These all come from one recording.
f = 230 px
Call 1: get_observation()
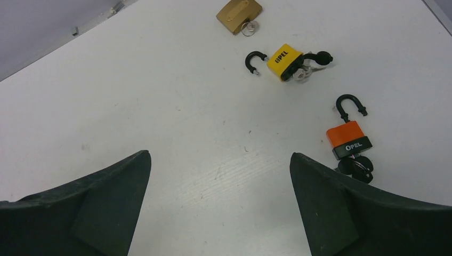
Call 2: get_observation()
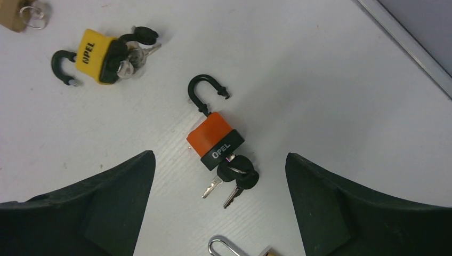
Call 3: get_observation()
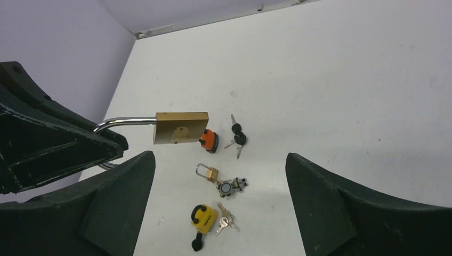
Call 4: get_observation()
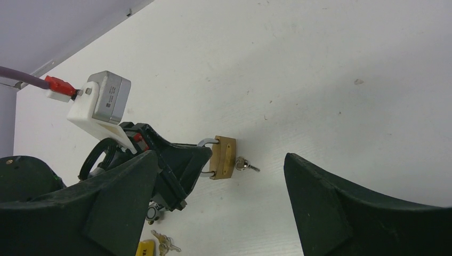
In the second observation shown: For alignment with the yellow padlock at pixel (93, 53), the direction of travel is left.
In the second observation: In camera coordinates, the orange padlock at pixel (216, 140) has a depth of 226 millimeters.
